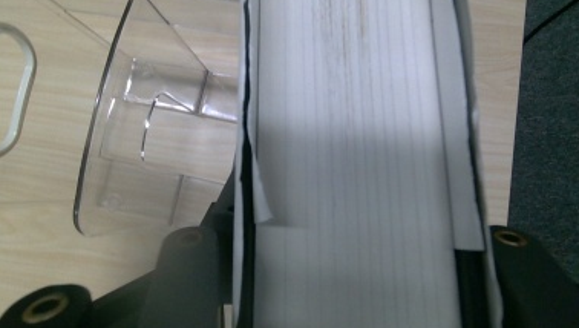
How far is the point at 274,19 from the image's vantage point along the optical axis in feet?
0.247

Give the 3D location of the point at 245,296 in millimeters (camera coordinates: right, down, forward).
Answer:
(-9, 27, 68)

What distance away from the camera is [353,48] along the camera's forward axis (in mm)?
73

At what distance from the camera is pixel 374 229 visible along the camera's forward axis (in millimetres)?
68

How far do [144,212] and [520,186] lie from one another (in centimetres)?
98.2

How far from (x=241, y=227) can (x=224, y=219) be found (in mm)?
13

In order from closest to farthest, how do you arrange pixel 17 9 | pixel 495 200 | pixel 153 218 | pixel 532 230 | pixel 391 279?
pixel 391 279
pixel 495 200
pixel 153 218
pixel 17 9
pixel 532 230

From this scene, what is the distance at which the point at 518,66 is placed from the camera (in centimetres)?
28.0

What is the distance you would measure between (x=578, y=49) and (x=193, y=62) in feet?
3.719

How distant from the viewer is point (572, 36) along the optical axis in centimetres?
93.2

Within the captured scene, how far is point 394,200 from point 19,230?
370 mm

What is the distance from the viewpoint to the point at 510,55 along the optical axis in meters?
0.281

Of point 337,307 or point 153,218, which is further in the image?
point 153,218

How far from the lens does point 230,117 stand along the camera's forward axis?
30.0 centimetres

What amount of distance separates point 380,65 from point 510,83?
27.1 cm

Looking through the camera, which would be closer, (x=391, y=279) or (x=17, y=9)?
(x=391, y=279)

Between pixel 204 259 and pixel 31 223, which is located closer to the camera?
pixel 204 259

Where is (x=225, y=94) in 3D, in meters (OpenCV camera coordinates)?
(-0.057, -0.063, 0.302)

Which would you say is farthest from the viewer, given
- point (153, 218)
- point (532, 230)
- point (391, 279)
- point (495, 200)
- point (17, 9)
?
point (532, 230)

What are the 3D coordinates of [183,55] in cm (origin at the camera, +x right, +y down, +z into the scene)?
(-8.5, -8.7, 26.8)

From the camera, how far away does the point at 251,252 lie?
6.9 cm

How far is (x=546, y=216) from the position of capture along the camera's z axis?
2.930 feet
